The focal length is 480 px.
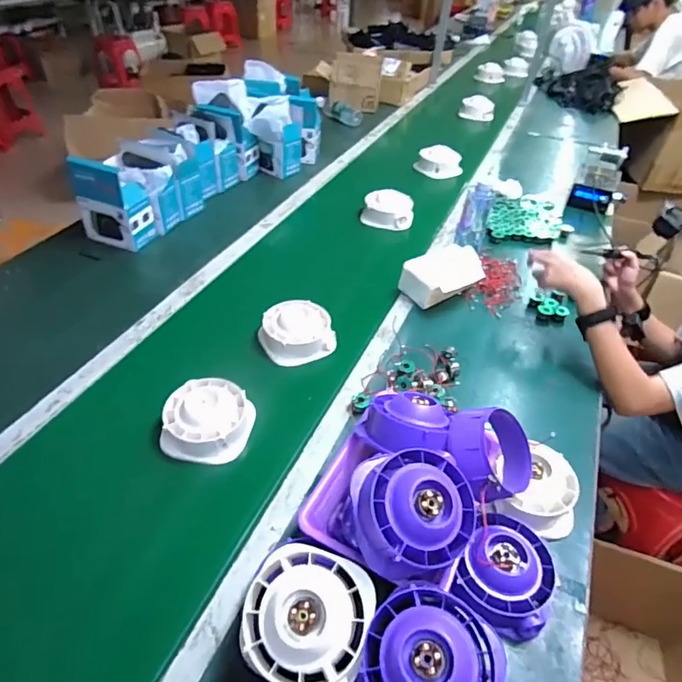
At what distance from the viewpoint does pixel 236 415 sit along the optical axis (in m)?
0.748

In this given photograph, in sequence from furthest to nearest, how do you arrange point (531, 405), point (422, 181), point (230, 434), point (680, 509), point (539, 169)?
point (539, 169) > point (422, 181) > point (680, 509) > point (531, 405) > point (230, 434)

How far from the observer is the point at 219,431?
720mm

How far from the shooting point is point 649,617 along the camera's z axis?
1123 millimetres

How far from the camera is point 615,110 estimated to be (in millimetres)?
2090

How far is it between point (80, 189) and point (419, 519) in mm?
953

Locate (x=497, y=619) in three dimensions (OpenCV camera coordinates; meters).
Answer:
(0.184, 0.329, 0.559)

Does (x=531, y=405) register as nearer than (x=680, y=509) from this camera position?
Yes

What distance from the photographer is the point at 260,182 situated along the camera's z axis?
56.56 inches

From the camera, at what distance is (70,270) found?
104.3 centimetres

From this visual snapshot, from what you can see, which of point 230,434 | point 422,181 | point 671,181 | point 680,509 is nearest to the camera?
point 230,434

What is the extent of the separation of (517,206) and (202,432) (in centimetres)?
109.9

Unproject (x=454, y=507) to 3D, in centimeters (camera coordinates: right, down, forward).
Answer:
(12.5, 18.5, 52.9)

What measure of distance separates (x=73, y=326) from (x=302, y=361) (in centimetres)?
50.1

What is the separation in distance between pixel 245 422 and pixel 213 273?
1.464 feet

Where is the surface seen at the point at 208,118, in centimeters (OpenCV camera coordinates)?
(-34.7, -57.7, 124.4)

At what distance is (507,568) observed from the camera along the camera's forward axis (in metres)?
0.578

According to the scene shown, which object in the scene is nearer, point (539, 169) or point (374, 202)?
point (374, 202)

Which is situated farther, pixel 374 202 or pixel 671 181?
pixel 671 181

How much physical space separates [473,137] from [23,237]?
177.1cm

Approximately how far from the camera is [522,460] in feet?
2.135

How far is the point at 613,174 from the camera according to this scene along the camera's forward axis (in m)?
1.367

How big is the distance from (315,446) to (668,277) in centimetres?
111.2
